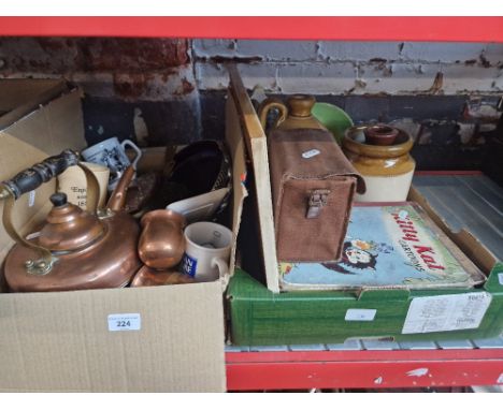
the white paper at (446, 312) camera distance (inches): 30
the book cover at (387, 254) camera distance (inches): 33
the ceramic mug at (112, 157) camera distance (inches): 39
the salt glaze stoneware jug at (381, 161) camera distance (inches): 37
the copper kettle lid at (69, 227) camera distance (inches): 30
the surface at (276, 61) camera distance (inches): 44
